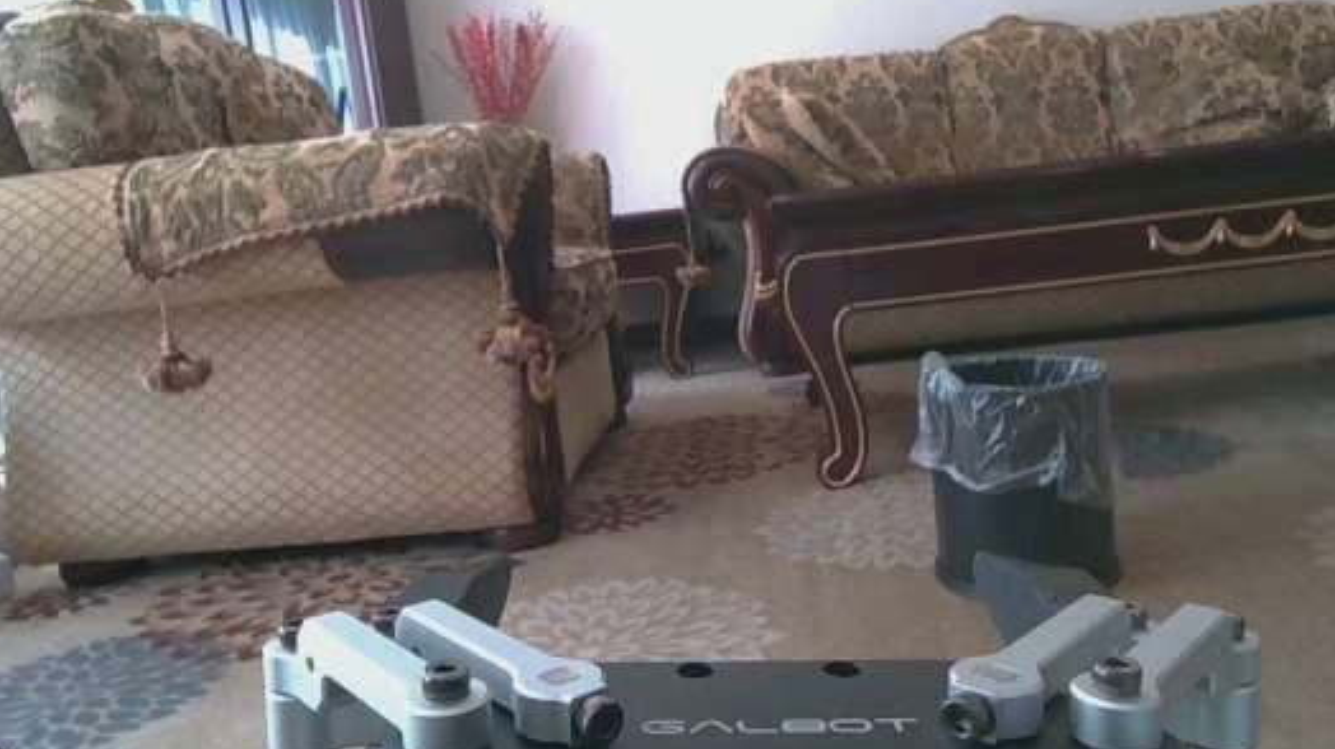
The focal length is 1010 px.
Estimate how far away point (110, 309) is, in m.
1.487
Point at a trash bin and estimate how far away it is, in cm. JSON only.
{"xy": [1015, 434], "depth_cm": 115.7}
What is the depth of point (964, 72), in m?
3.392
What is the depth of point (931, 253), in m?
1.684
